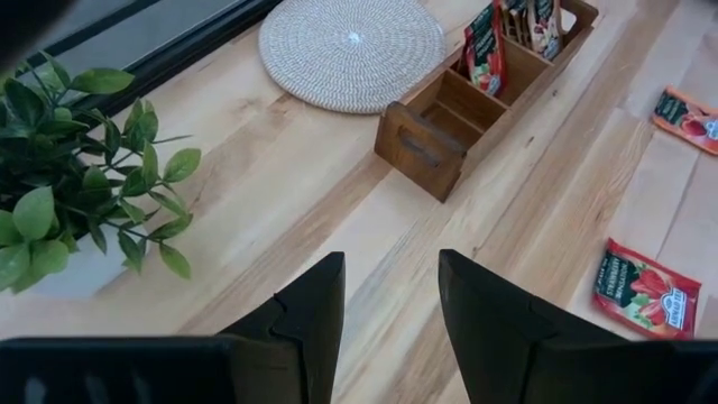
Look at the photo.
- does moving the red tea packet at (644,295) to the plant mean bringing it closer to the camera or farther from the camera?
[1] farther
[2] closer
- [2] closer
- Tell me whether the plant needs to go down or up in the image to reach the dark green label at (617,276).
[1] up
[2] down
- [2] down
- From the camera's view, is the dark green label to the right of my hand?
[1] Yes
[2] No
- [1] Yes
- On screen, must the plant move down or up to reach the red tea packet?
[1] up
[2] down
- [2] down
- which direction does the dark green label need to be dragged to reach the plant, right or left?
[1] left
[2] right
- [1] left
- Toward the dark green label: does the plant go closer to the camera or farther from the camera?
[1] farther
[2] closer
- [1] farther
